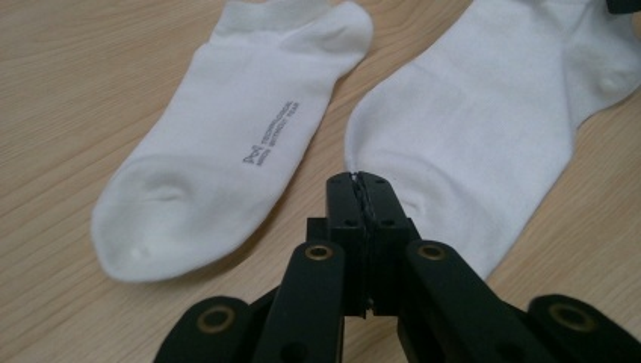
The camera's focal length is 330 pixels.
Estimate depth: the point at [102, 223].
about 13.4 cm
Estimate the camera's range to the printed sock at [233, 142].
about 16.2 cm
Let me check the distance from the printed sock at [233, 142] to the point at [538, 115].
about 14.9 cm
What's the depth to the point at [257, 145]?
about 16.0 cm
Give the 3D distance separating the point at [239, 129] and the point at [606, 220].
about 17.4 cm
